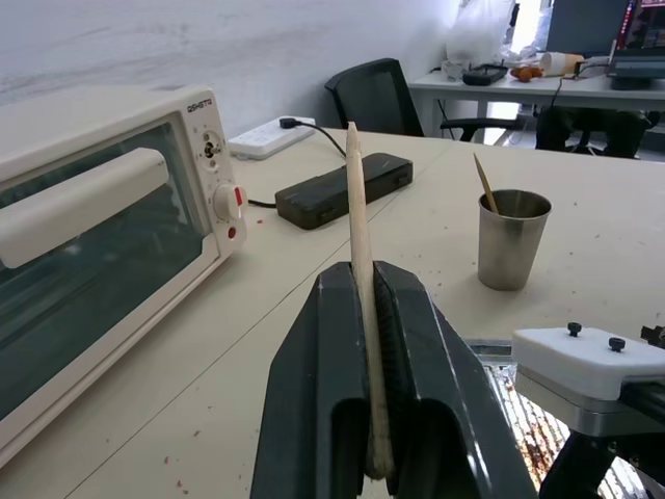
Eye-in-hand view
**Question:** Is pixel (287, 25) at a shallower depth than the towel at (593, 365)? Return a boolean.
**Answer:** The camera can't see the towel from here.

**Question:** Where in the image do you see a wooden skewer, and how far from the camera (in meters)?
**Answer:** (358, 261), 0.09 meters

